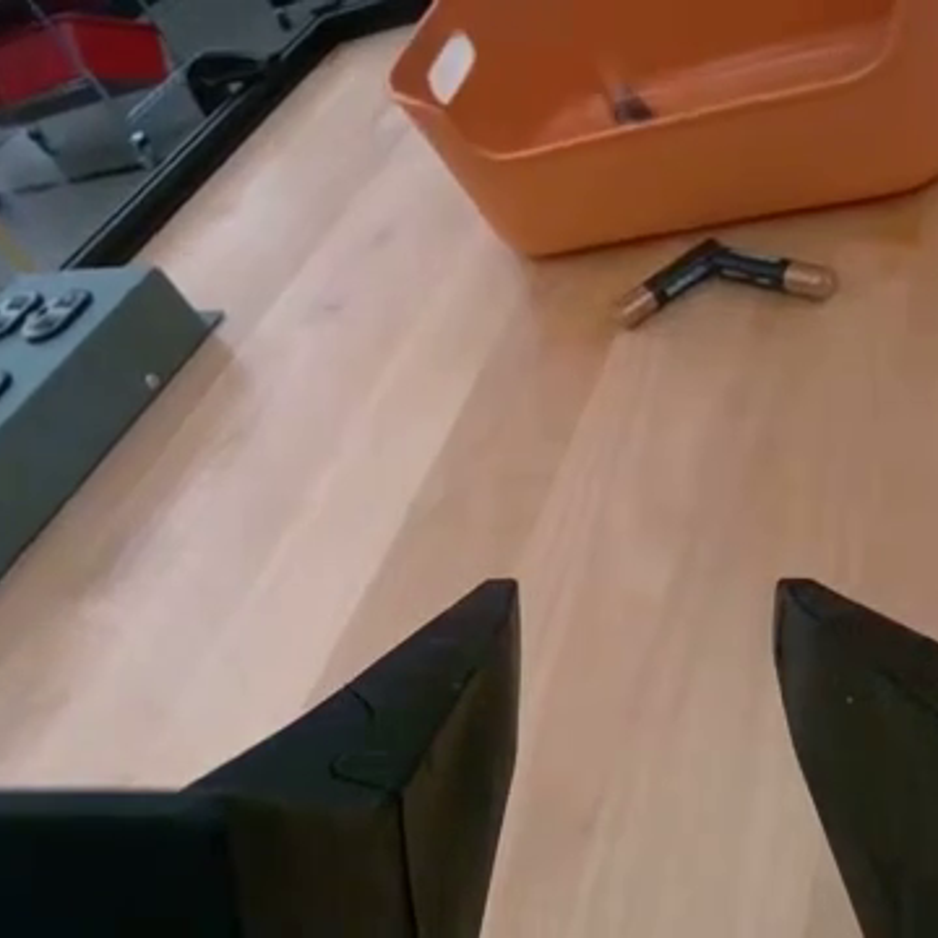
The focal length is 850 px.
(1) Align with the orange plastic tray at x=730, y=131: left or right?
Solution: Right.
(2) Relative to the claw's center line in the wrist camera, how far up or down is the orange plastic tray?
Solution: Up 0.068 meters.
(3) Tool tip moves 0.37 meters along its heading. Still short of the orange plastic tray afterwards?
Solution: No.
